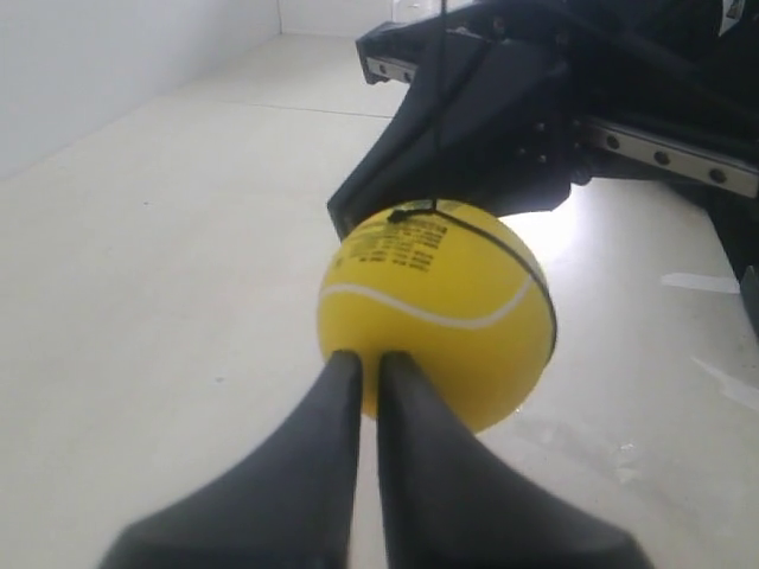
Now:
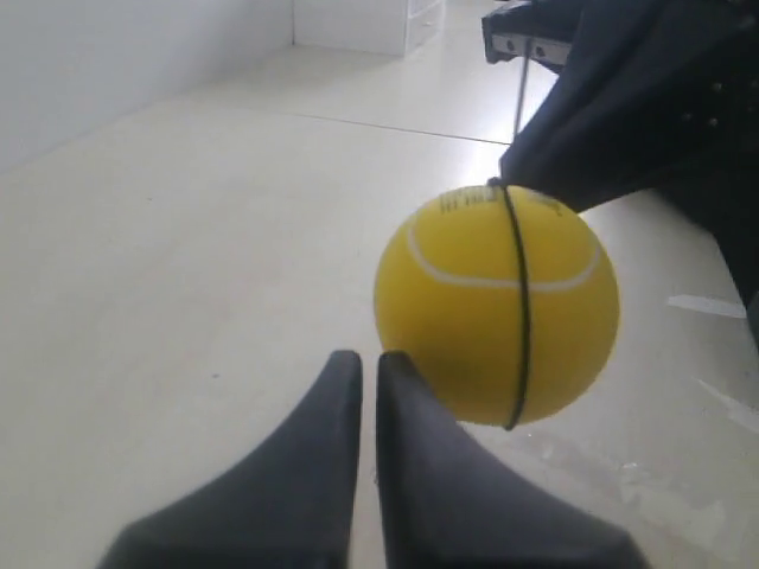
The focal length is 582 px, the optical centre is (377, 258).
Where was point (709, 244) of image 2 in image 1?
[703, 221]
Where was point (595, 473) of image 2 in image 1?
[594, 455]
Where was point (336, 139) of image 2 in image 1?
[327, 131]
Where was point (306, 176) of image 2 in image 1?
[299, 170]
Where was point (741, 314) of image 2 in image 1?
[735, 289]
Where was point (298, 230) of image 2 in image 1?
[293, 226]
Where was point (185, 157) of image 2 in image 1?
[177, 156]
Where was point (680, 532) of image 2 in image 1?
[677, 510]
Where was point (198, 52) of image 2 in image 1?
[185, 48]
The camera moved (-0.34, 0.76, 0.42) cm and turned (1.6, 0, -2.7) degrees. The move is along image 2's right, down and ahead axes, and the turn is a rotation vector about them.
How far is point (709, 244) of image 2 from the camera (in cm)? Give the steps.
In image 1: (703, 221)
Lens distortion: small
Without the rotation = (703, 221) rotated by (-1.6, 0, 2.7) degrees = (704, 253)
Parallax in y = 253 - 244 = 9 px, too small to triangulate
Estimated depth: about 53.0 cm
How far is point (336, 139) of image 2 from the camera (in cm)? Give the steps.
In image 1: (327, 131)
Lens distortion: small
Without the rotation = (327, 131) rotated by (-1.6, 0, 2.7) degrees = (333, 146)
Parallax in y = 146 - 139 = 7 px, too small to triangulate
Estimated depth: about 71.9 cm
